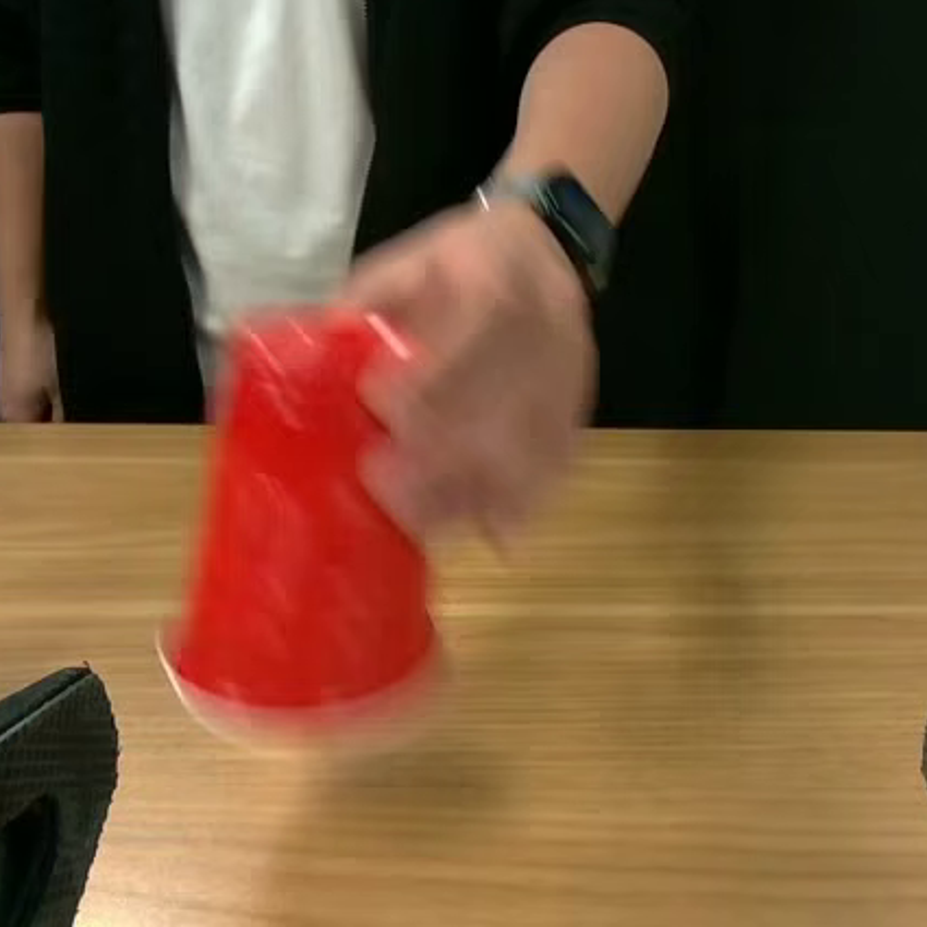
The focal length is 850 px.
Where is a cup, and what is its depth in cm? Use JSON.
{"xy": [304, 637], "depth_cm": 24.9}
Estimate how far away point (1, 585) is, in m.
0.447
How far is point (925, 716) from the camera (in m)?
0.363
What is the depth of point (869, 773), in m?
0.334
